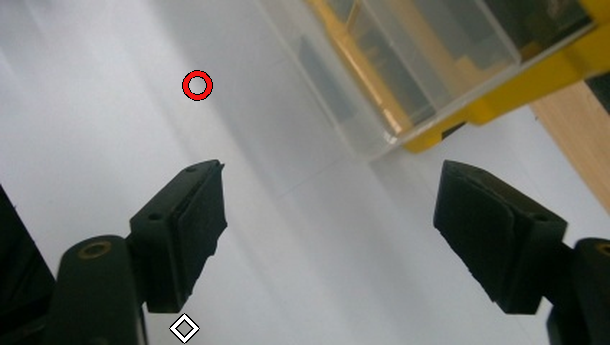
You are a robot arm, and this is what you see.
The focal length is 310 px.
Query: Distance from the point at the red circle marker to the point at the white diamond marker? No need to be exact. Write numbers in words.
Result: twenty-three centimetres
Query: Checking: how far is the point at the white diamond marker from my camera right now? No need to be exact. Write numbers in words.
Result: twenty-nine centimetres
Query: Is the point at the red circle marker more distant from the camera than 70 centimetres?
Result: no
